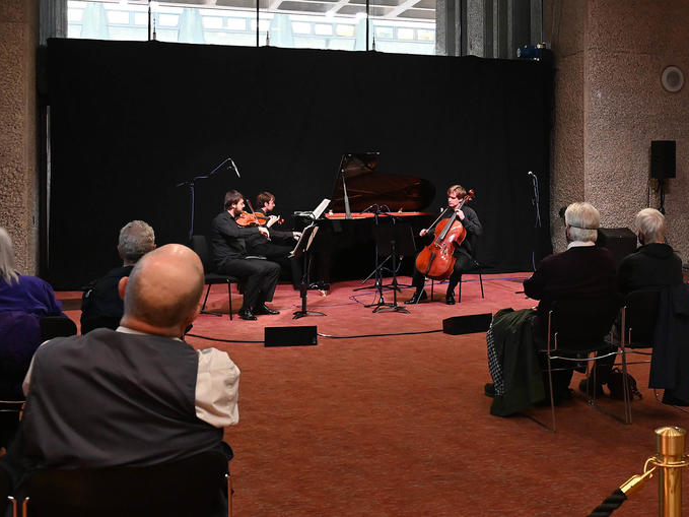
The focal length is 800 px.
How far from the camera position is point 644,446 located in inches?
148

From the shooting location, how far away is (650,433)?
13.0 feet

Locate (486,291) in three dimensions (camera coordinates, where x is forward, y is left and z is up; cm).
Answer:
(932, -165, -38)

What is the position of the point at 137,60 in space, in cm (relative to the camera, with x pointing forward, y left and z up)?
(949, 245, 235)

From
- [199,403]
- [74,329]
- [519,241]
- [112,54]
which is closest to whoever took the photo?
[199,403]

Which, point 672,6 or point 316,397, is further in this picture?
point 672,6

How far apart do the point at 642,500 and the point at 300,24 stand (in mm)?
8228

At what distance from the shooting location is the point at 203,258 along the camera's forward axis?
7428mm

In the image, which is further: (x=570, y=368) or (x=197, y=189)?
(x=197, y=189)

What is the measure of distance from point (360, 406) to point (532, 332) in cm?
101

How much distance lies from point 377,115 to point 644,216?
645 cm

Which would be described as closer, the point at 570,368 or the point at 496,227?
the point at 570,368

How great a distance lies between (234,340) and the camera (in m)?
6.31

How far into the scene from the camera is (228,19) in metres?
9.89

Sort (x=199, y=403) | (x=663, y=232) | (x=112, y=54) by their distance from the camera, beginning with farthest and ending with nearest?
1. (x=112, y=54)
2. (x=663, y=232)
3. (x=199, y=403)

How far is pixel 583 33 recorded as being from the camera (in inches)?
411

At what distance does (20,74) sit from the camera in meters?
8.60

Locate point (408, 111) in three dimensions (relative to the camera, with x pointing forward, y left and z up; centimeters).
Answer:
(1063, -85, 195)

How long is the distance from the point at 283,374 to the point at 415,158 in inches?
239

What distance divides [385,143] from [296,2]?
2.10m

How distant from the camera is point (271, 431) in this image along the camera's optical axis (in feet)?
12.9

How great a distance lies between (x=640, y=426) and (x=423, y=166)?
698 centimetres

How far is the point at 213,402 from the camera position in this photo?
1782mm
